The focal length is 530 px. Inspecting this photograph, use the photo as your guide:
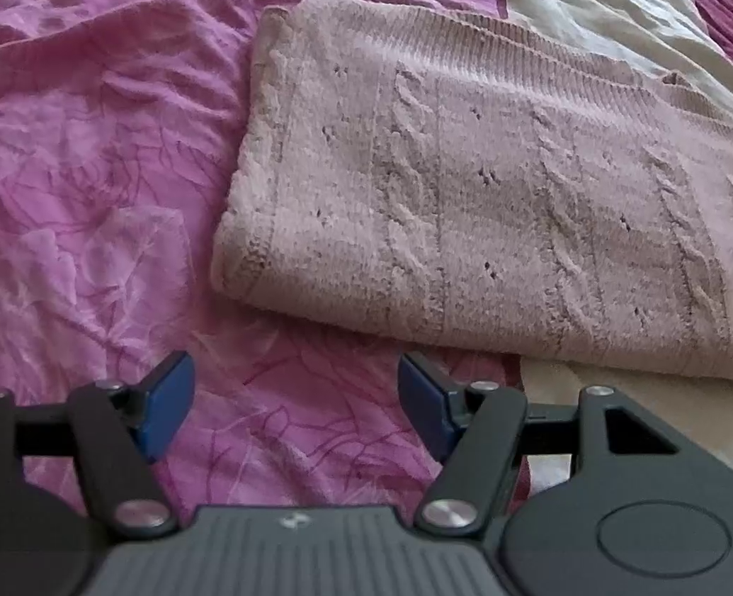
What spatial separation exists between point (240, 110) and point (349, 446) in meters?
0.17

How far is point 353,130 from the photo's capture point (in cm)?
23.9

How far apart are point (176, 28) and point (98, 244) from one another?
0.14 metres

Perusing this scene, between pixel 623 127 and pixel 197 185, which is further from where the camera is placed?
pixel 623 127

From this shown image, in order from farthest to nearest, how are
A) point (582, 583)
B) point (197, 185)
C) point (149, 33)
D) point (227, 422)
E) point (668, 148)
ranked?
point (668, 148), point (149, 33), point (197, 185), point (227, 422), point (582, 583)

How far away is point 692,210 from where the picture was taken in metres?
0.26

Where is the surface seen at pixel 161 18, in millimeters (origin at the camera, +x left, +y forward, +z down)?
(112, 248, -155)

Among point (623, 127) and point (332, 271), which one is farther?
point (623, 127)

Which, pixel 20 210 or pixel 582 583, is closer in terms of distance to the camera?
pixel 582 583

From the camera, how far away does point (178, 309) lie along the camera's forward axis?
0.602ft

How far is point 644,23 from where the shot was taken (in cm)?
40.6

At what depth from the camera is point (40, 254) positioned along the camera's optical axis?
17.6cm

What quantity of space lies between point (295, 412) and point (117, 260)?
0.09m

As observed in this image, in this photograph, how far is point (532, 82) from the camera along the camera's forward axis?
0.30 meters

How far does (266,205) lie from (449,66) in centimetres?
16.6

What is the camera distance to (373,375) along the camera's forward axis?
0.640 ft

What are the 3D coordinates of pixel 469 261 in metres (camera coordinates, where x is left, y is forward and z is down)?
(-0.043, 0.215, -0.015)

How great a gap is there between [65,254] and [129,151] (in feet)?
0.20

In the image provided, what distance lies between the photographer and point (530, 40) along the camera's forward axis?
322 millimetres

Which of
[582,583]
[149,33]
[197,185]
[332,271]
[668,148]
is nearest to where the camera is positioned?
[582,583]

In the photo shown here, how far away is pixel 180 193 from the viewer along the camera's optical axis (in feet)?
0.69

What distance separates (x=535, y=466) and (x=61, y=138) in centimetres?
25.0

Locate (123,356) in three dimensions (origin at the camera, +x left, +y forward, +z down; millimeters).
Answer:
(82, 166, 22)
